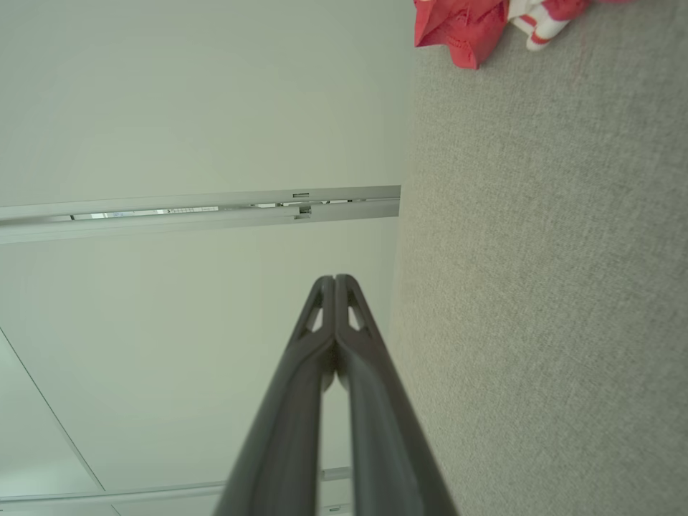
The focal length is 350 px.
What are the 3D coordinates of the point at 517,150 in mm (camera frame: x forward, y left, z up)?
(200, -96, 59)

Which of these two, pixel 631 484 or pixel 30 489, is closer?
pixel 631 484

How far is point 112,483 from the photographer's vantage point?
3.789ft

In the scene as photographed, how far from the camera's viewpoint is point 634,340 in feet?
0.46

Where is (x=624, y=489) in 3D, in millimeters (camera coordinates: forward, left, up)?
(149, -118, -97)

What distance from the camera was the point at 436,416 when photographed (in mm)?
323

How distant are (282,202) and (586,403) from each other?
68.1 cm

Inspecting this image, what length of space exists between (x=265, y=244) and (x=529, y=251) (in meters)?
0.67

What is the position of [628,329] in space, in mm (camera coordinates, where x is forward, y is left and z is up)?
(143, -113, -28)

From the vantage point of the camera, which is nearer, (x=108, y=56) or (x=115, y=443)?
(x=108, y=56)

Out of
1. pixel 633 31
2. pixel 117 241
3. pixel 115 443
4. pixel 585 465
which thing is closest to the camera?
pixel 633 31

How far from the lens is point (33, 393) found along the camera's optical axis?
36.03 inches

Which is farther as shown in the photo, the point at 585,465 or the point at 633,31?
the point at 585,465

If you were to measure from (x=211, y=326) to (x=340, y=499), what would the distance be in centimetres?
85.4

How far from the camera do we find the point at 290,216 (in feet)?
2.56

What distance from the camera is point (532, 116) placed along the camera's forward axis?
0.19 metres

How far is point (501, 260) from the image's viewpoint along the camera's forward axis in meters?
0.22

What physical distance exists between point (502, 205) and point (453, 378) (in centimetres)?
15.0

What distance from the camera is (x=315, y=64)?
65.1 centimetres

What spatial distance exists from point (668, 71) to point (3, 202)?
3.370ft

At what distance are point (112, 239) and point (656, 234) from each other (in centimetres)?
88.6

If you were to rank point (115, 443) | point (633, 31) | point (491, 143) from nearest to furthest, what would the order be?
point (633, 31), point (491, 143), point (115, 443)

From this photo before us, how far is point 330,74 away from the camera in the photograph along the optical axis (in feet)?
2.17
